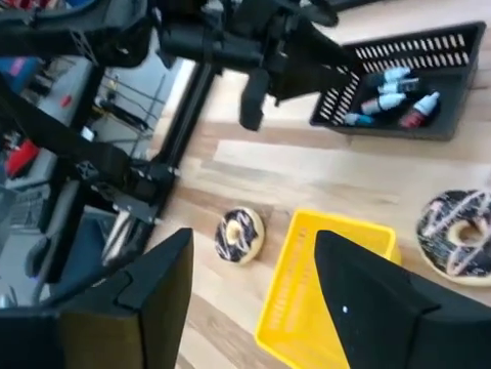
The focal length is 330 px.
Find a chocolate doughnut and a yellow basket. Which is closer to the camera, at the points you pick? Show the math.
Chocolate doughnut: at (477, 236), depth ≈ 27.7 cm
Yellow basket: at (296, 329), depth ≈ 37.7 cm
Compare the depths: 27.7 < 37.7
Answer: chocolate doughnut
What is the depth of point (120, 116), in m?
1.543
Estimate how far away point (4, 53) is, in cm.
38.5
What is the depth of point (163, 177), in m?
0.681
